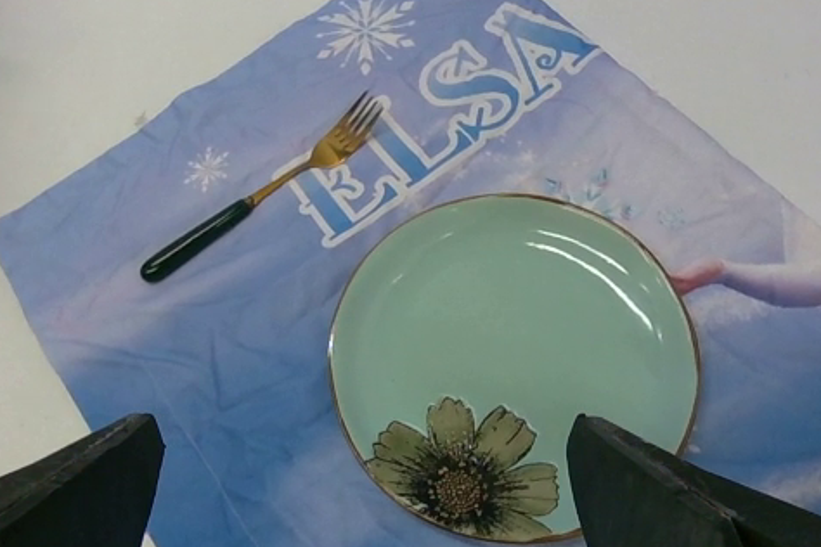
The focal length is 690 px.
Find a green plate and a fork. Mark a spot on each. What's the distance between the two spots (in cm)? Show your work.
Green plate: at (504, 308), depth: about 39.5 cm
Fork: at (265, 186), depth: about 45.2 cm
Difference across the image: about 16.8 cm
Depth difference = 45.2 - 39.5 = 5.7 cm
Straight-line distance = sqrt(difference across the image^2 + depth difference^2) = sqrt(16.8^2 + 5.7^2) = 17.7 cm
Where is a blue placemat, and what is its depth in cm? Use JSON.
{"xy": [246, 492], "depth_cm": 38.5}
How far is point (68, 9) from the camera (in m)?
0.545
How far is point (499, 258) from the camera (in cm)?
40.6
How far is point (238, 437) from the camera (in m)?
0.397
